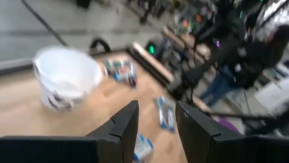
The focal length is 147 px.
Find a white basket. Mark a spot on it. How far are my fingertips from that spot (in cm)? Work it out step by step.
Where the fingertips would meet: pixel (158, 108), depth: about 11.0 cm
White basket: pixel (65, 81), depth: about 45.5 cm
Forward = object depth - fingertip depth = 45.5 - 11.0 = 34.5 cm
Right of the fingertips: about -26.0 cm
Down from the fingertips: about -2.2 cm
Distance = sqrt(forward^2 + right^2 + down^2) = sqrt(34.5^2 + (-26.0)^2 + (-2.2)^2) = 43.3 cm
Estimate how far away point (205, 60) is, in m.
0.682
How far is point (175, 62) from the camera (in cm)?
304.6
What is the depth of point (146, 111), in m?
0.570
